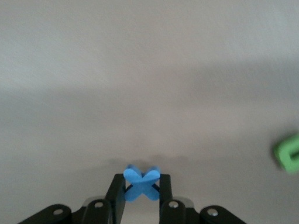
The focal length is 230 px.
<question>Please tell me the depth of the green letter at x=295, y=152 as seen from the camera. Answer in millimetres. Return JSON.</question>
<answer>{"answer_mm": 168}</answer>
<question>Now find how far the small blue X-shaped letter at x=141, y=176 is from the green letter at x=295, y=152. Answer in millimetres. Return JSON.</question>
<answer>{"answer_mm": 117}</answer>
<question>Distance of the small blue X-shaped letter at x=141, y=176 from the lens? Answer in millimetres. Return JSON.</question>
<answer>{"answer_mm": 156}</answer>
<question>please estimate depth for the surface at x=234, y=179
Answer in millimetres. Return JSON.</question>
<answer>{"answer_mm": 177}</answer>
<question>Estimate the camera's range to the surface at x=219, y=40. Answer in millimetres. Return JSON.</question>
<answer>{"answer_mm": 160}</answer>
<question>How far back from the lens is the surface at x=59, y=72? Answer in millimetres. Return JSON.</question>
<answer>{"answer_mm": 172}</answer>
